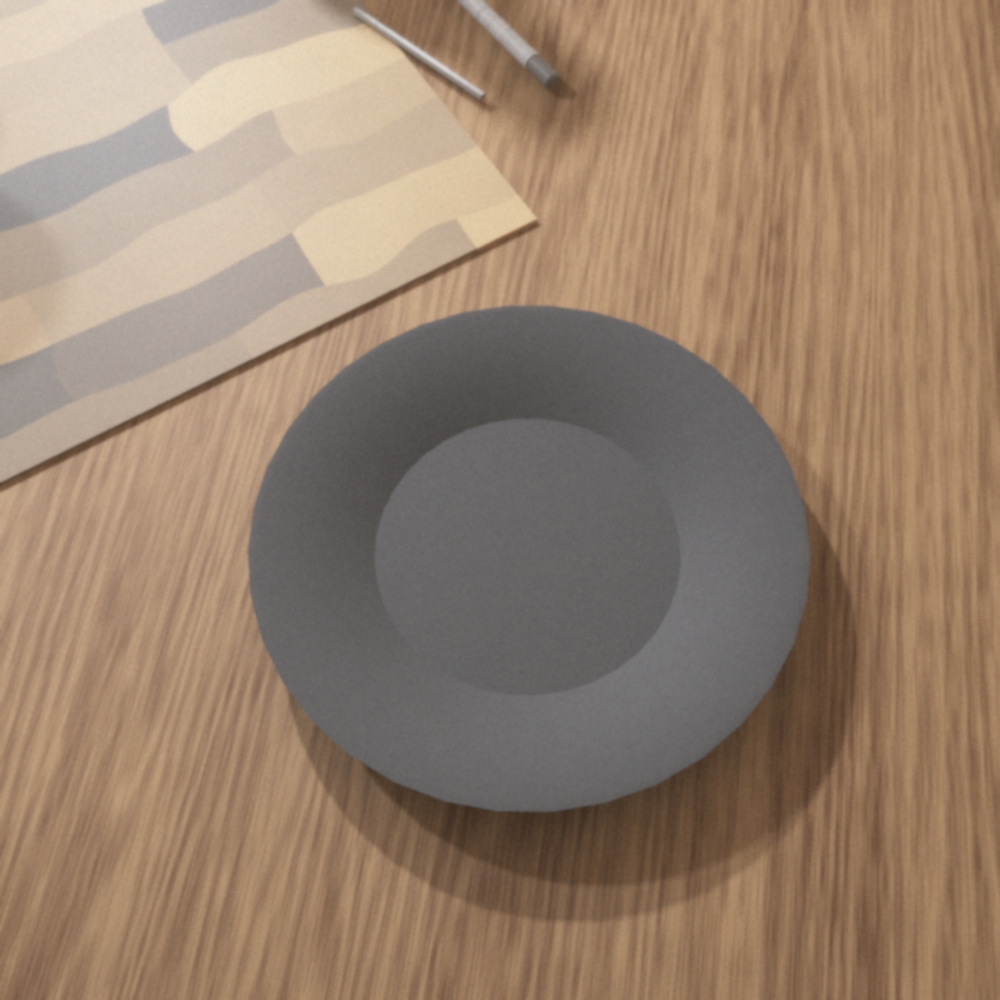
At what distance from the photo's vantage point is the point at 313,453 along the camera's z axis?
0.37 m

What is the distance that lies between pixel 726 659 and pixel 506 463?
94 mm

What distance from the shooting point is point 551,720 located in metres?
0.33

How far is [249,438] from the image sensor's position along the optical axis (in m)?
0.39

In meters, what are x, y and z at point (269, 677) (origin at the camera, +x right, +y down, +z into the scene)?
(-0.068, 0.052, 0.352)

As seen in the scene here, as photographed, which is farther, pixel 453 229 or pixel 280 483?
pixel 453 229

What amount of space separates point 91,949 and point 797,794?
19.5cm

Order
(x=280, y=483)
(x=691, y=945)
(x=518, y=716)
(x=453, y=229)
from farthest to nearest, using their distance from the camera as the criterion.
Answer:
(x=453, y=229) > (x=280, y=483) > (x=518, y=716) > (x=691, y=945)

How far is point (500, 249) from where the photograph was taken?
1.390 feet

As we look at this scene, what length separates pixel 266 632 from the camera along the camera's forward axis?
0.34 m

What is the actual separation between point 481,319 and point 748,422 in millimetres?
92

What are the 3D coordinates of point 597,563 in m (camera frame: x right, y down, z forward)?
(0.030, 0.019, 0.361)

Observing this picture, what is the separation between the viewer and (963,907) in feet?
1.04

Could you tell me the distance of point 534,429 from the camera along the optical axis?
15.11 inches

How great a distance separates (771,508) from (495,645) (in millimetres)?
92

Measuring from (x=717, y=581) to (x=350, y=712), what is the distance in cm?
11.3

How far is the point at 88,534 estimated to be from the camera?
0.38 m

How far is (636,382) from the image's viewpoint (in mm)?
382

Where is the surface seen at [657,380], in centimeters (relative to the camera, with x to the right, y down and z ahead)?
(5.0, -3.8, 38.0)

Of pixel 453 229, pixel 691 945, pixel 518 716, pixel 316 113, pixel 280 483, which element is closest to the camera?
pixel 691 945

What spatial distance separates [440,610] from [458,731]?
40 mm

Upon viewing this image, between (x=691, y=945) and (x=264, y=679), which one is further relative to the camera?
(x=264, y=679)

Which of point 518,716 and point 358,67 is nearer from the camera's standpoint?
point 518,716
